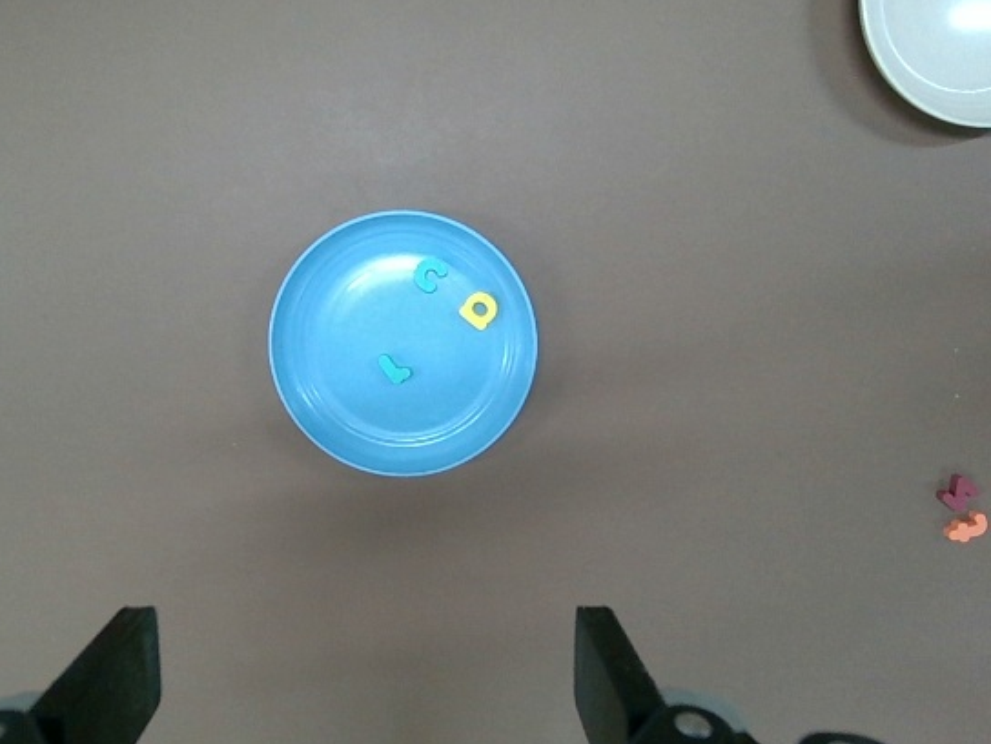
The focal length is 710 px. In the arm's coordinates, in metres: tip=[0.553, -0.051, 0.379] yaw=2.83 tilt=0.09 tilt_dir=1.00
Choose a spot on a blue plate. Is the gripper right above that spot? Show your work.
Blue plate: pixel (401, 320)
Spot straight below the gripper: (412, 348)
Error right in the image ≈ -0.008 m
Error up in the image ≈ 0.022 m
Image right, in the arm's axes = (cos(yaw), sin(yaw)) = (cos(2.83), sin(2.83)) = (-0.952, 0.307)
Image up, in the arm's axes = (-sin(yaw), cos(yaw)) = (-0.307, -0.952)
Move = error right · image right + error up · image up = -0.008 · (-0.952, 0.307) + 0.022 · (-0.307, -0.952) = (0.001, -0.023) m
Goal = tip + move = (0.553, -0.051) + (0.001, -0.023) = (0.554, -0.074) m
Length of the move = √(0.001² + (-0.023)²) = 0.023 m
Lined up (within 0.02 m)? 0.023 ≥ 0.02, so no
